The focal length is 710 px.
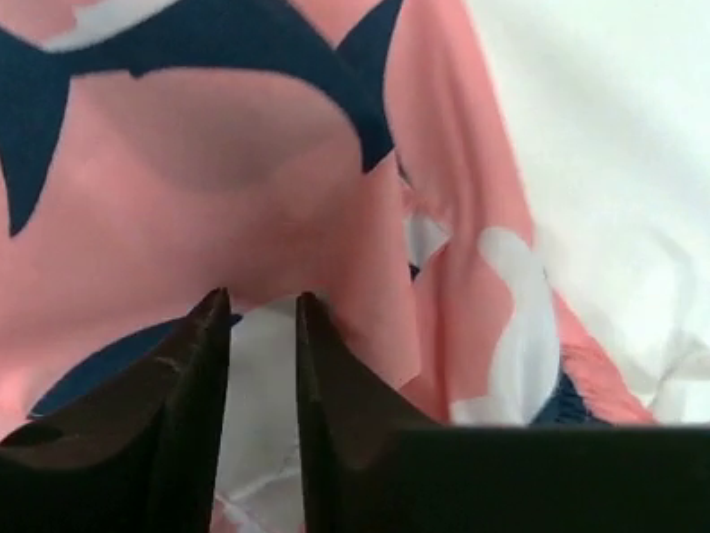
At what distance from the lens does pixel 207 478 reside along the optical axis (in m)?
0.109

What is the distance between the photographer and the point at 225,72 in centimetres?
13.3

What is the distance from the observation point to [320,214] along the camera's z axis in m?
0.146

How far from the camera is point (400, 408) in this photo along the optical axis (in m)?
0.090

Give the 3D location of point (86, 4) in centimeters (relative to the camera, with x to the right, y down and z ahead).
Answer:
(-5.0, -4.9, 12.5)

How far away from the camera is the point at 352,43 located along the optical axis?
0.139 metres

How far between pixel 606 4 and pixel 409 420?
13.2 centimetres

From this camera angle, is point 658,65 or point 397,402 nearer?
point 397,402

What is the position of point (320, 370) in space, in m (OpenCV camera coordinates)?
(-0.005, 0.015, 0.102)

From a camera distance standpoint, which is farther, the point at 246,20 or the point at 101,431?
the point at 246,20

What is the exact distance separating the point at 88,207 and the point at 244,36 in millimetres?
46

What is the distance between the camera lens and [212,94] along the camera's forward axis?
0.442ft

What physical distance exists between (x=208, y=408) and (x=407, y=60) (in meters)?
0.079

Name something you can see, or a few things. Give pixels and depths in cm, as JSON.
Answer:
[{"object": "shorts", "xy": [58, 205], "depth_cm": 13.6}]

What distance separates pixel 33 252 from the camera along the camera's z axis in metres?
0.137

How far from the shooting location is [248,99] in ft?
0.446

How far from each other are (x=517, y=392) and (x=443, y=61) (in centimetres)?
6.8

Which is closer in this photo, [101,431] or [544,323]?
[101,431]
